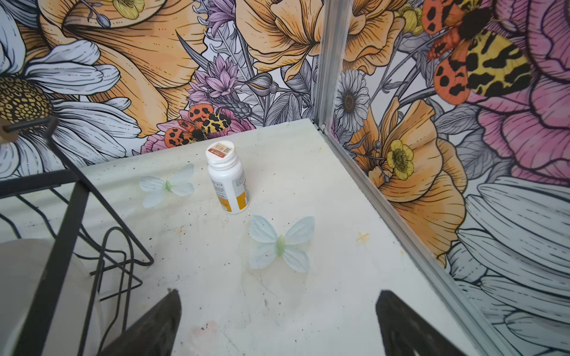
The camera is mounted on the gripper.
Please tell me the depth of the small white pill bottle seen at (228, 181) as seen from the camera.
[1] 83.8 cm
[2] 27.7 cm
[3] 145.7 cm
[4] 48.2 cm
2
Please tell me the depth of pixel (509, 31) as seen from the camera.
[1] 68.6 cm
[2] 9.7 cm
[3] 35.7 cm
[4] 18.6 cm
4
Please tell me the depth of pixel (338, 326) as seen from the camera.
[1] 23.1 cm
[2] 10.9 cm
1
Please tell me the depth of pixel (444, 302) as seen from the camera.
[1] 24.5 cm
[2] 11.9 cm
1
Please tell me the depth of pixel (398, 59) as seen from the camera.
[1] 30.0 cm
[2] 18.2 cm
1
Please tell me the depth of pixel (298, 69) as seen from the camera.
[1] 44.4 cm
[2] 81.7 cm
1
